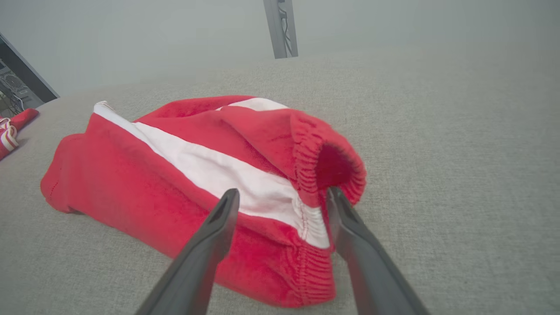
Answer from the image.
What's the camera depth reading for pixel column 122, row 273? 0.150 metres from the camera.
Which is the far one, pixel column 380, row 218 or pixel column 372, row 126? Pixel column 372, row 126 is deeper.
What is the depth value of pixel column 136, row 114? Its depth is about 0.306 metres.
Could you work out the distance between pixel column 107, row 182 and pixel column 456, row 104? About 0.300 metres.
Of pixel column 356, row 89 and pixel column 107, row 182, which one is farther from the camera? It's pixel column 356, row 89.
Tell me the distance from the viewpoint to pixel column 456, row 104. Estimated at 0.184 metres.
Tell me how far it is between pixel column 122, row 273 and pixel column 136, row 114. They're about 0.240 metres apart.
